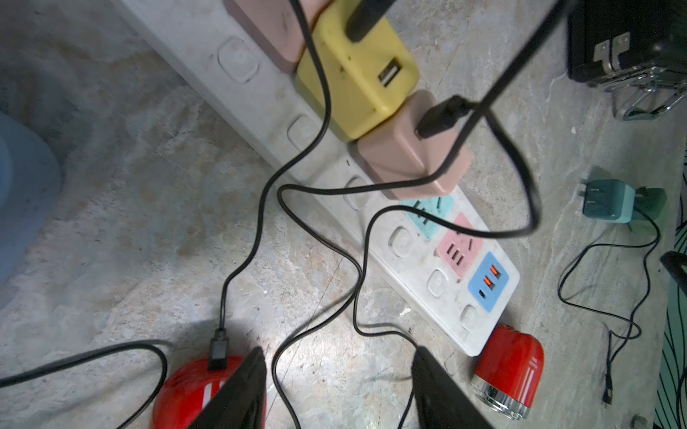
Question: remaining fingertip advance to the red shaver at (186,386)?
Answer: 7 mm

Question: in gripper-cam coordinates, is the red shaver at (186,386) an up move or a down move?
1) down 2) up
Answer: 1

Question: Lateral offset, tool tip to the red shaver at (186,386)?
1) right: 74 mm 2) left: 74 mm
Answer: 2

